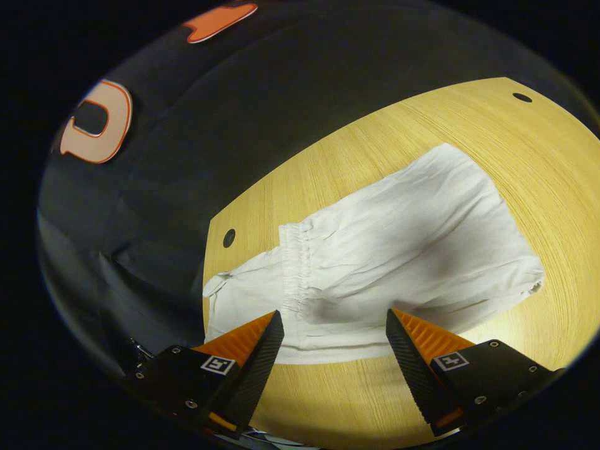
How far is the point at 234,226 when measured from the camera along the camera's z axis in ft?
1.660

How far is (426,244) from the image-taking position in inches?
6.54

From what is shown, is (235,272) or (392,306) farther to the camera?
(235,272)

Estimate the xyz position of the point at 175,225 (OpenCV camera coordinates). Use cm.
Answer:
(-40.9, -0.2, 56.0)

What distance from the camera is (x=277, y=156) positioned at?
0.453 m

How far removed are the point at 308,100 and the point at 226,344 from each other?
41.9cm

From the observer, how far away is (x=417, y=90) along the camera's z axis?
295 mm

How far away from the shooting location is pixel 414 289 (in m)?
0.152

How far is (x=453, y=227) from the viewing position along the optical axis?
5.92 inches

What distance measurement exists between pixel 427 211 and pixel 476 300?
0.120 meters

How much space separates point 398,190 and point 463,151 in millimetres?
144

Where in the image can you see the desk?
(560, 163)

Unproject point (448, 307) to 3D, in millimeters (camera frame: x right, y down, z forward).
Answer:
(134, 88, 132)

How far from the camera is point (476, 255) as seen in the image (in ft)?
0.400

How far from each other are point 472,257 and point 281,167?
0.454 m

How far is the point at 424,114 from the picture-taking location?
0.922 ft

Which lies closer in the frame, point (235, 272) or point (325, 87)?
point (325, 87)
